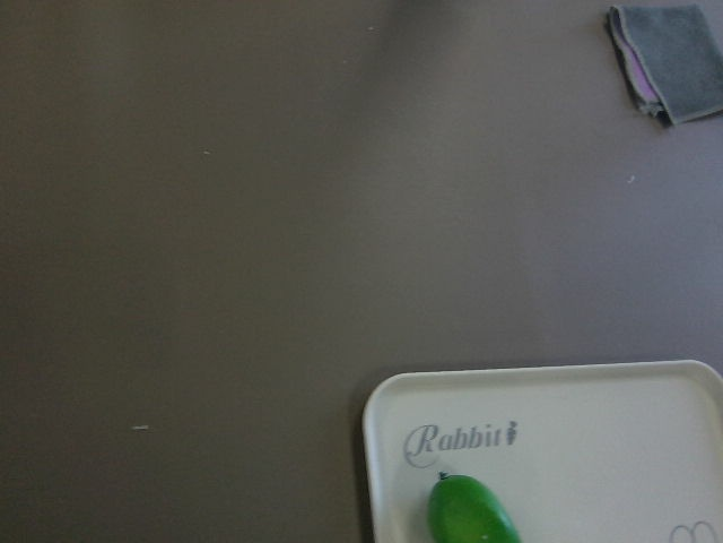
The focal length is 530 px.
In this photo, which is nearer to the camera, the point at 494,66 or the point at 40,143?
the point at 40,143

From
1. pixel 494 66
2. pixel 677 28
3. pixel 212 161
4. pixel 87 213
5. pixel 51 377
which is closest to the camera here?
pixel 51 377

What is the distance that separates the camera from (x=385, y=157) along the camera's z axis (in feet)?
1.369

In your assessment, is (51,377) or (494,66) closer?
(51,377)

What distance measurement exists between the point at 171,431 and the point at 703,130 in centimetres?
54.9

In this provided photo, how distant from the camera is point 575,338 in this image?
1.361 ft

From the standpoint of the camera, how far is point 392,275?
0.391 m

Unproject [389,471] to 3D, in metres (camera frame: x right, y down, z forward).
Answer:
(0.018, 0.131, 0.349)

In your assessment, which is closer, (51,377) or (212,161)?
(51,377)

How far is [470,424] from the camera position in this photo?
1.220 feet

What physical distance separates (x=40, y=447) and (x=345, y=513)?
187mm

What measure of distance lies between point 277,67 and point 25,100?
17.9 cm

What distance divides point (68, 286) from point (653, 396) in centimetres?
43.5

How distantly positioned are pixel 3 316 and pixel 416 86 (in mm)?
345

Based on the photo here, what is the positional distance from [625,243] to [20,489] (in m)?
0.474

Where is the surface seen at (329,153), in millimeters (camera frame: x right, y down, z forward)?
(-25, -94, 406)

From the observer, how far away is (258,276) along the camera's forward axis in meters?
0.365

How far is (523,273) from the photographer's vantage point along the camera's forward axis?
420 millimetres

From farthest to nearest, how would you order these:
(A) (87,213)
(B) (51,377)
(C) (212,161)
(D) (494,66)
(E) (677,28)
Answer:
(E) (677,28) → (D) (494,66) → (C) (212,161) → (A) (87,213) → (B) (51,377)

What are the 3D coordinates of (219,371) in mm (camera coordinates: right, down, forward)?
(-93, 63, 342)

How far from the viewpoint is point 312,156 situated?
0.401 metres

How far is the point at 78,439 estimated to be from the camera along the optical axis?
1.023ft

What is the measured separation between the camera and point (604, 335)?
423 mm
